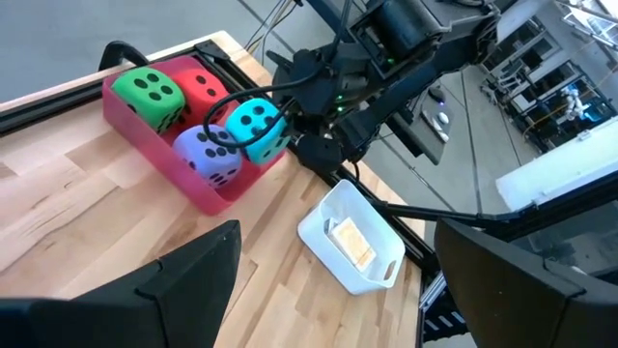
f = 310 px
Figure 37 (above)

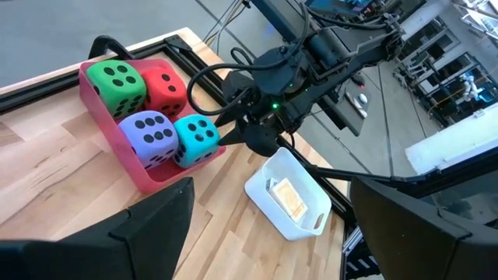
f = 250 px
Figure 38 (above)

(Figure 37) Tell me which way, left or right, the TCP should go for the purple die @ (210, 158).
Left
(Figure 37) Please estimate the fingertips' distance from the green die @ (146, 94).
43.5 cm
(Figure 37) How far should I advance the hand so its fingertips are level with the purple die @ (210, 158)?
33.9 cm
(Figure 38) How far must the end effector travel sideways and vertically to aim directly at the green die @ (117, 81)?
24.4 cm to the left, 0.7 cm up
